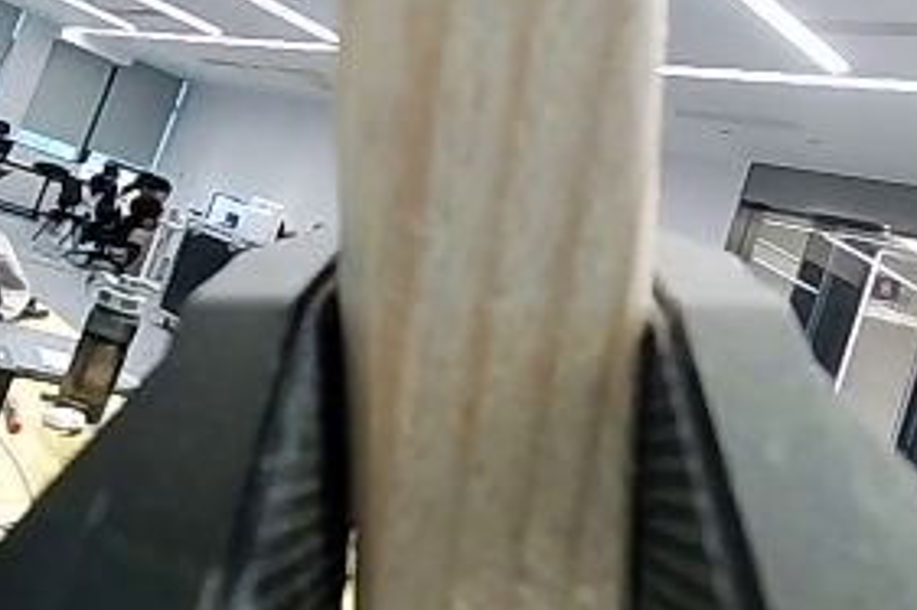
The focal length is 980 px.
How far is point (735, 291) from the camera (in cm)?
7.8
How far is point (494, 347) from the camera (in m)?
0.076
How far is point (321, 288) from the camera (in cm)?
7.9
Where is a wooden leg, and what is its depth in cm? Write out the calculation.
Pixel: (504, 27)
Opposite edges: (354, 430), (628, 435)
Size in the image = sqrt((628 - 354)^2 + (435 - 430)^2) = 274 px
Actual size ≈ 2.2 cm
Distance = focal length * actual size / size in the image = 980 * 2.2 / 274 = 7.9 cm
